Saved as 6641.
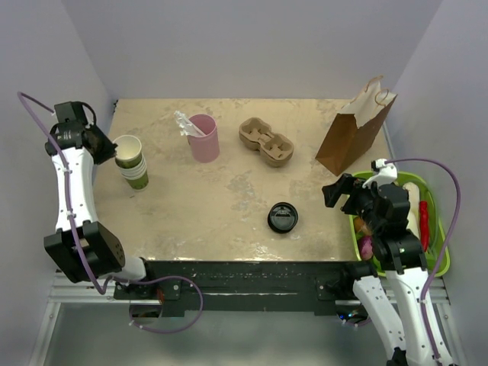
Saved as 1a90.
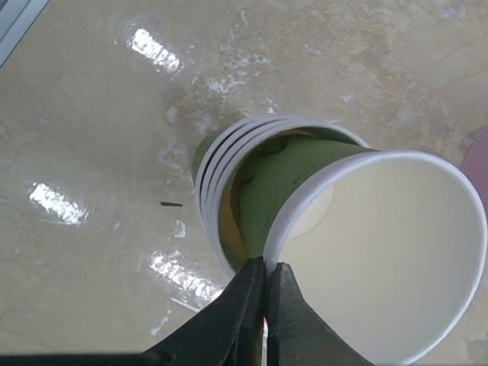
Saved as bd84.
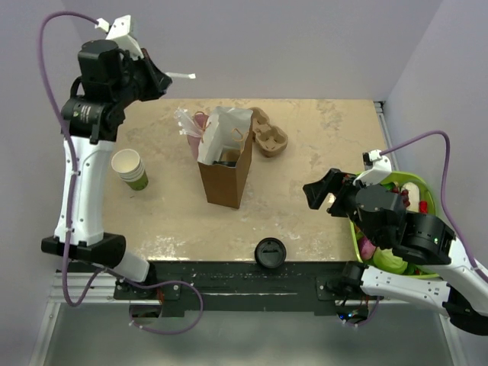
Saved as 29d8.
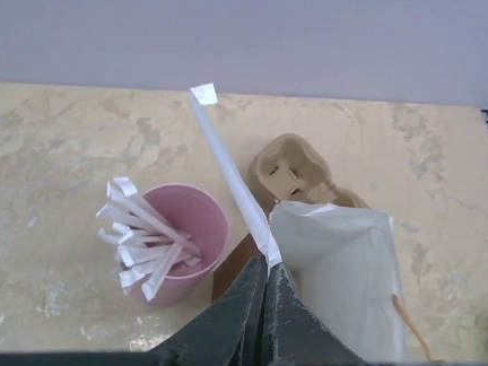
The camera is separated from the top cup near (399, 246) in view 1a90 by 18.6 cm.
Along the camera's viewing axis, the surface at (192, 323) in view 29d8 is 9.1 cm out.
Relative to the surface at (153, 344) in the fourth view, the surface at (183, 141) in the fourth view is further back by 12.9 cm.
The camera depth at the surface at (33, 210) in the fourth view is 58.1 cm.
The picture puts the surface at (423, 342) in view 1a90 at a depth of 16.1 cm.
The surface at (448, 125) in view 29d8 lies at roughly 86.6 cm from the camera.
